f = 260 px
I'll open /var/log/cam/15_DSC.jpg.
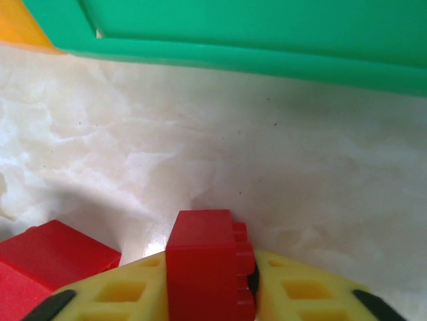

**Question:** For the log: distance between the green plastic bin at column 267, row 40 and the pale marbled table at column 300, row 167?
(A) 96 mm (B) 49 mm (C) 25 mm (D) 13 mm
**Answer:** B

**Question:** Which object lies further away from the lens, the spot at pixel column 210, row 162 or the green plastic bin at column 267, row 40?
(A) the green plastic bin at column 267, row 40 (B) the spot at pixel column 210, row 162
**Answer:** B

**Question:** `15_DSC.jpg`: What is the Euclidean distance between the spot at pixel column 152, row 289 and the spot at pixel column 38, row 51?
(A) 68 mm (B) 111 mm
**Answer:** B

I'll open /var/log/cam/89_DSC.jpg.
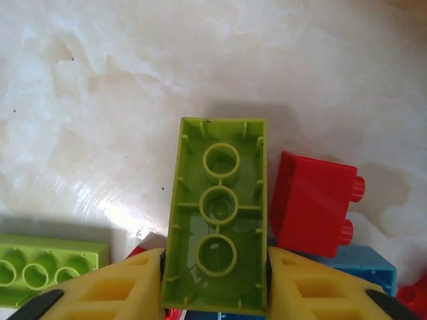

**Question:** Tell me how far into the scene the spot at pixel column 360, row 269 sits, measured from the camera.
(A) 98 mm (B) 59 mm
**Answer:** A

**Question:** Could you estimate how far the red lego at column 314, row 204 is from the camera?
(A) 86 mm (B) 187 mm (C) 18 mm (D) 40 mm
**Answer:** A

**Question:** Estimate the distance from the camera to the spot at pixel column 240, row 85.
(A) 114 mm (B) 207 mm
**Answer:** A

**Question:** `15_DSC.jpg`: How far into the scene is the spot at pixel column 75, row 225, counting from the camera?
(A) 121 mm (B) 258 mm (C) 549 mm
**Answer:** A

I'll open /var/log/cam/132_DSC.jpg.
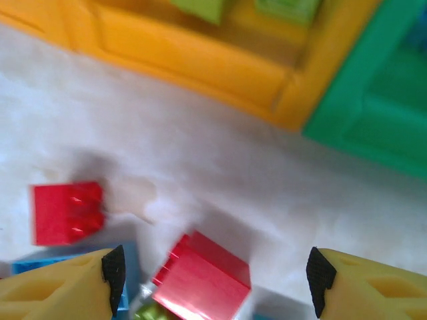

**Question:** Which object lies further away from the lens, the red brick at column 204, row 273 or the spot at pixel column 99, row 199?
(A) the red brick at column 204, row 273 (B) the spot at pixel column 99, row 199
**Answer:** B

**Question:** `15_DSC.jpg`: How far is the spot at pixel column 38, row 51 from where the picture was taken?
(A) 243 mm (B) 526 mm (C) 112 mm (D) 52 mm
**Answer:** C

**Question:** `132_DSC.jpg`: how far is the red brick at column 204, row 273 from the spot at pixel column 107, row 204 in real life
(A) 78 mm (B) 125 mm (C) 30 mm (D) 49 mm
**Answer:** A

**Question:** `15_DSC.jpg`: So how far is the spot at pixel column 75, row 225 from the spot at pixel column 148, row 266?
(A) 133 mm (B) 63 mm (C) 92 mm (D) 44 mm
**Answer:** B

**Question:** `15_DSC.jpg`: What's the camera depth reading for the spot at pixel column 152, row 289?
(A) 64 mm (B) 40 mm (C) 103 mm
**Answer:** A

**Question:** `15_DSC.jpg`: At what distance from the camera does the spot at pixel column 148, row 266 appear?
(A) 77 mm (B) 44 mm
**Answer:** A

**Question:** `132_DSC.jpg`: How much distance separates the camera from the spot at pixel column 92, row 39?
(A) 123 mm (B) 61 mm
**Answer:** A

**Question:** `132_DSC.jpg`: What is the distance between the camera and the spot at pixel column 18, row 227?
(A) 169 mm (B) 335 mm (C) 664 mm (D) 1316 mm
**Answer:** A

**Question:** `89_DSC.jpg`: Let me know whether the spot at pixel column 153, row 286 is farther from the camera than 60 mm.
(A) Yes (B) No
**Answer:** A

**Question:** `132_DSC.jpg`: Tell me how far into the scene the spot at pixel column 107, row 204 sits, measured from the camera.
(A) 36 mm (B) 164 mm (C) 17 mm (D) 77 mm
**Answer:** B

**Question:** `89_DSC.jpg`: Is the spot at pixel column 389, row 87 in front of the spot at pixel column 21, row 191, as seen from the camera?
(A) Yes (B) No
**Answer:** A

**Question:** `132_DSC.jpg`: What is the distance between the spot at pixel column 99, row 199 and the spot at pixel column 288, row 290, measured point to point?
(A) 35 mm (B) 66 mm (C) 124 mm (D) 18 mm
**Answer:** C

